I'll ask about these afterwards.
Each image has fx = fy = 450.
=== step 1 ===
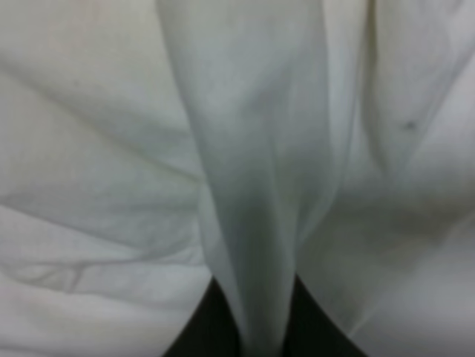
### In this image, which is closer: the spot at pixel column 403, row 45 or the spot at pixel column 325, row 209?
spot at pixel column 403, row 45

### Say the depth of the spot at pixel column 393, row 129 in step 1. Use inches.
4.7

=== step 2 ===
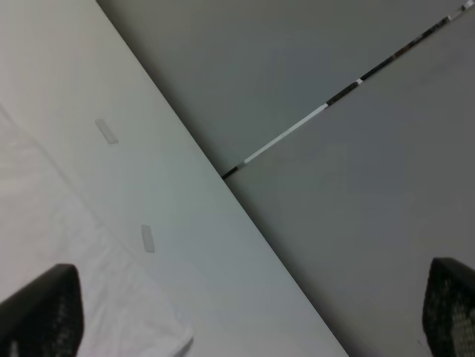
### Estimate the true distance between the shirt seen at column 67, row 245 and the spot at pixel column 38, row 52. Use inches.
8.7

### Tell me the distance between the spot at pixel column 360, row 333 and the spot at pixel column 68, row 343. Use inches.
24.0

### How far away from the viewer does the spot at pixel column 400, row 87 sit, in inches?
20.5

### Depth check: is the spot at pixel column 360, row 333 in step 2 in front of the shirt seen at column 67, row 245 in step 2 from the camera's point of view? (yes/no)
no

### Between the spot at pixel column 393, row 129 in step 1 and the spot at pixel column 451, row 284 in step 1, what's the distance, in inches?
2.5

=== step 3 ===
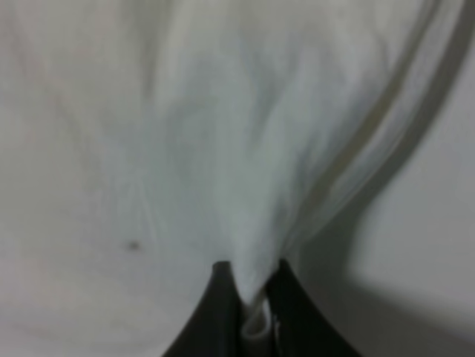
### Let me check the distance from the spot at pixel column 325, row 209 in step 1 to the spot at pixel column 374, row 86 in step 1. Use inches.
1.6

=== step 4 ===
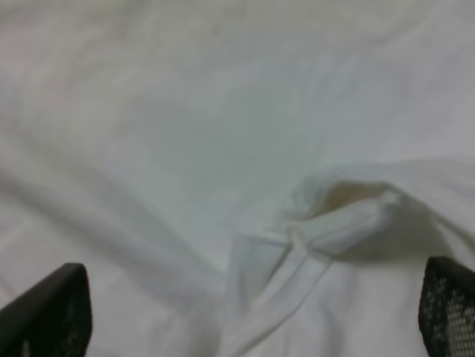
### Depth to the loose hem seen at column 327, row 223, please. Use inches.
7.2

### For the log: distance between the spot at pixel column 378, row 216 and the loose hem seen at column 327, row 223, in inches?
0.8

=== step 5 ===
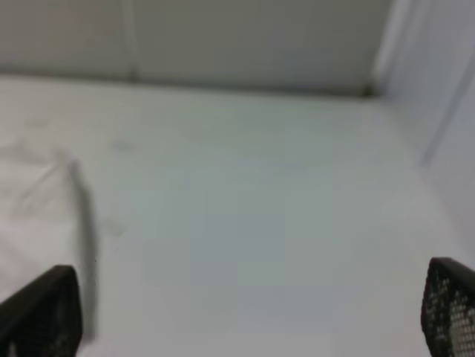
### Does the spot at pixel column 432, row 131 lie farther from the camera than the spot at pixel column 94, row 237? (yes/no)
yes

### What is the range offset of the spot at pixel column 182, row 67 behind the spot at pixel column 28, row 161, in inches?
6.5

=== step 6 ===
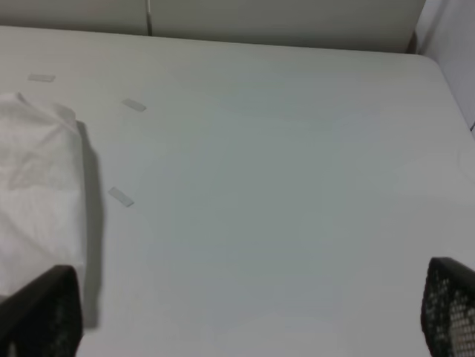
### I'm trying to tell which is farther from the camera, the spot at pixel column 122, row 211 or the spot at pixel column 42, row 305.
spot at pixel column 122, row 211

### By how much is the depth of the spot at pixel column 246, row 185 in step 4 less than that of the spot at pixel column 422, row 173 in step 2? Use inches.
13.4

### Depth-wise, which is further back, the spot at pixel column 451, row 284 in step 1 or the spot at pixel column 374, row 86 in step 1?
spot at pixel column 451, row 284 in step 1

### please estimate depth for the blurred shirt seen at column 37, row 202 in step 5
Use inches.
22.0

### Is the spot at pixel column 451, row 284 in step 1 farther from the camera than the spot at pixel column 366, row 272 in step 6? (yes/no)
no

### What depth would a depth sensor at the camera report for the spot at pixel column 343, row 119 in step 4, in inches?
7.7

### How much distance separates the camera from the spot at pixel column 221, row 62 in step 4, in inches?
8.1

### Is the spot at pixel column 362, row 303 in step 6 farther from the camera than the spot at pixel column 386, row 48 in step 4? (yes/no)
yes

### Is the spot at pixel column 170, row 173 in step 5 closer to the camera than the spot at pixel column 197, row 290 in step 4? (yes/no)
no

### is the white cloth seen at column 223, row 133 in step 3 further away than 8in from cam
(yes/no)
no

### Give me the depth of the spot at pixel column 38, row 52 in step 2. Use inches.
19.3

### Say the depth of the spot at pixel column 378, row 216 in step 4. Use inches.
7.0

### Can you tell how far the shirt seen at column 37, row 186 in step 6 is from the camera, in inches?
17.9

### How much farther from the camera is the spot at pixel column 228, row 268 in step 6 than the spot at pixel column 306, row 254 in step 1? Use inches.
10.6

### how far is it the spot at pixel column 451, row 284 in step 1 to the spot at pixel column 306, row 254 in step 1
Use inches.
2.0

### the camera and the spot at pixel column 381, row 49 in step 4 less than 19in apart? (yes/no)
yes

